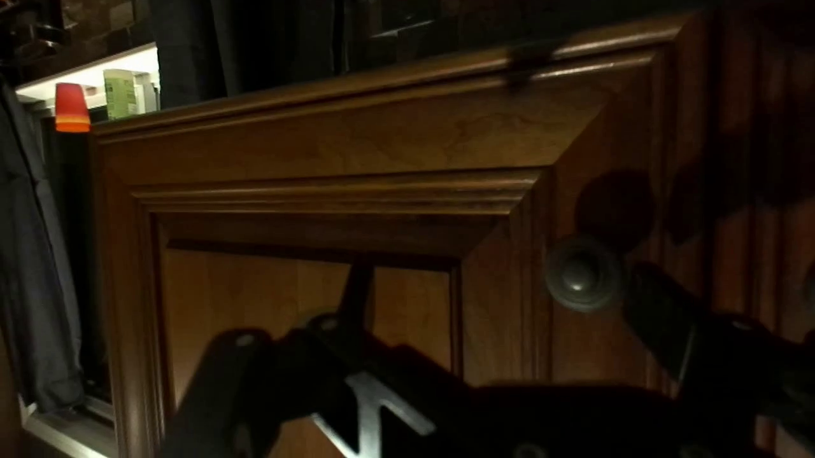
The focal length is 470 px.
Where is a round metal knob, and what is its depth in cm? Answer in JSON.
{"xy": [582, 274], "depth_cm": 16.4}
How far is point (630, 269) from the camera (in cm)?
17.7
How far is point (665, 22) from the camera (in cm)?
16.7
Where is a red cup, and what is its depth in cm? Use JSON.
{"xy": [71, 107], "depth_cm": 123.5}
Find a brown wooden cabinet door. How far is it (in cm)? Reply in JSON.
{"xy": [395, 146], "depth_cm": 23.2}
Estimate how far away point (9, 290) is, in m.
1.485
